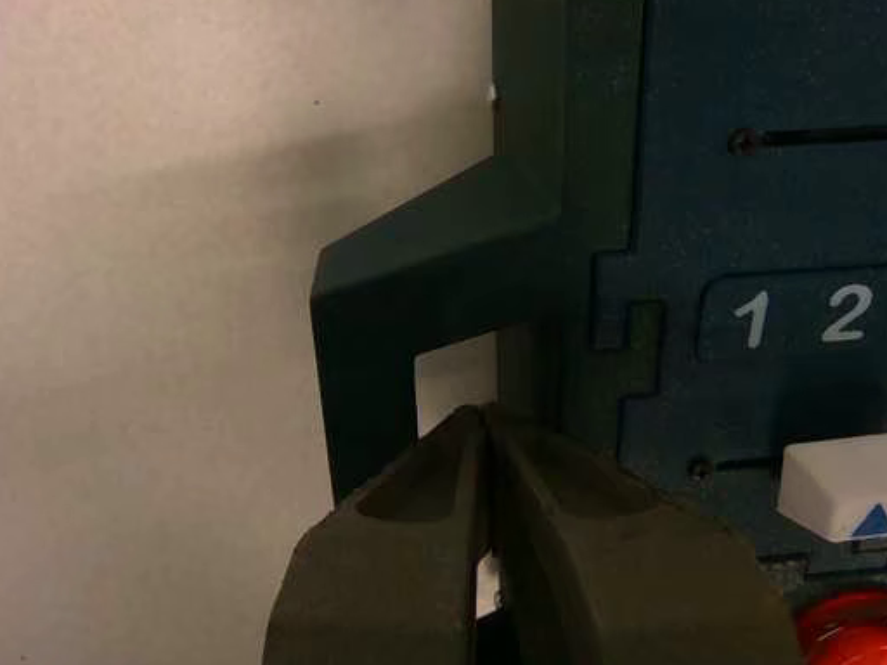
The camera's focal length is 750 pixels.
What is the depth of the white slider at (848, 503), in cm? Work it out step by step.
Real size ≈ 1.5 cm
Edge pixels: (842, 439), (853, 541)
Apparent size = √((853 - 842)² + (541 - 439)²) = 103 px
Distance from the camera = focal length × real size / apparent size = 750 × 1.5 / 103 = 10.9 cm
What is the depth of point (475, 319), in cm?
11.4
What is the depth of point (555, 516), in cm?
9.0
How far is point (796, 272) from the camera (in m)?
0.109
